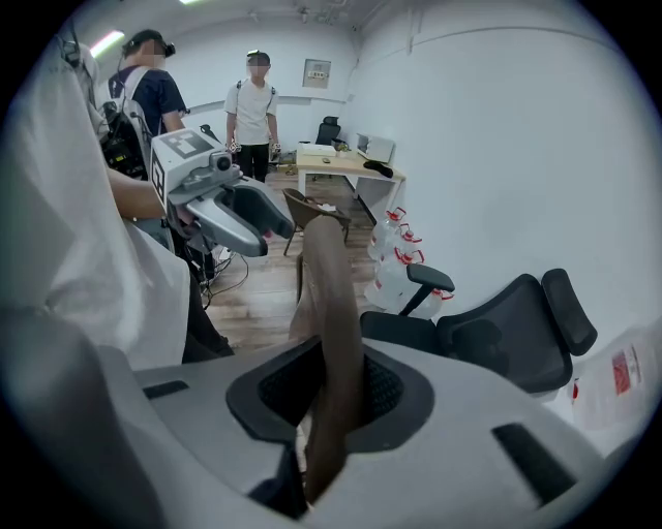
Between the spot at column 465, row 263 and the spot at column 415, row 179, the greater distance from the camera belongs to the spot at column 415, row 179.
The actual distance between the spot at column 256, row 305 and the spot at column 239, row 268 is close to 1.4 feet.
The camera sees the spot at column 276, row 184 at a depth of 8.3 feet.
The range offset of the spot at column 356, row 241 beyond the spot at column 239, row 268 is 1.6 feet.
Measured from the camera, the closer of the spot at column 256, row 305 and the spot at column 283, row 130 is the spot at column 256, row 305.
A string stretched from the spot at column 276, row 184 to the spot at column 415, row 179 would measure 7.5 feet.
